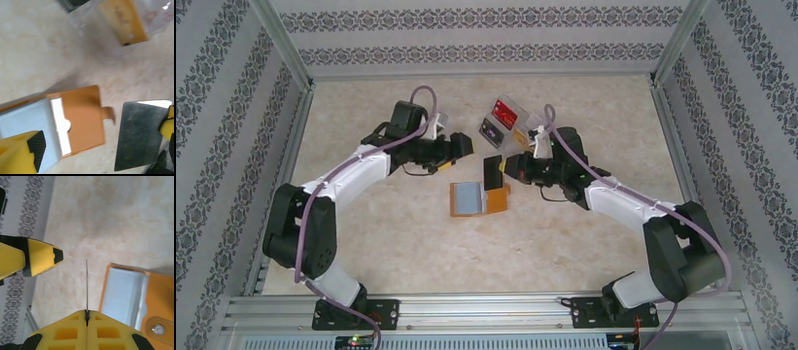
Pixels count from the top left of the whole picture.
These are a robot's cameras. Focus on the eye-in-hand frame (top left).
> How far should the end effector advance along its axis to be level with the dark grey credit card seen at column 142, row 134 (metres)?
I'd say 0.050 metres.
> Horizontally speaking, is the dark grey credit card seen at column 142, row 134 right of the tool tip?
yep
